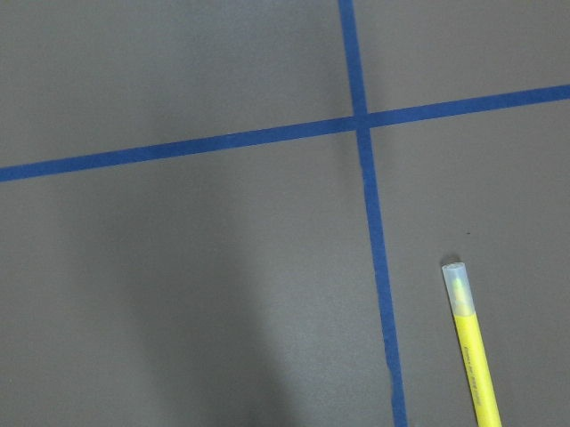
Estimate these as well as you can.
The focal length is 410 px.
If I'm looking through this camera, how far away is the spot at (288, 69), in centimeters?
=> Around 28.6 cm.
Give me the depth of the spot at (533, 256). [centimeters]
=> It's about 29.9 cm away.
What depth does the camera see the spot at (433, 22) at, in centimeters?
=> The depth is 28.3 cm.
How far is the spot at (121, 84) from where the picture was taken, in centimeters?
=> Roughly 28.8 cm from the viewpoint.
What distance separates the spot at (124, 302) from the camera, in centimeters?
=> 30.4 cm from the camera.
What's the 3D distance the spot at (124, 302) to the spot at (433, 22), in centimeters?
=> I get 29.8 cm.
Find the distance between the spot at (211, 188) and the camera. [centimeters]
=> The camera is 29.5 cm from the spot at (211, 188).
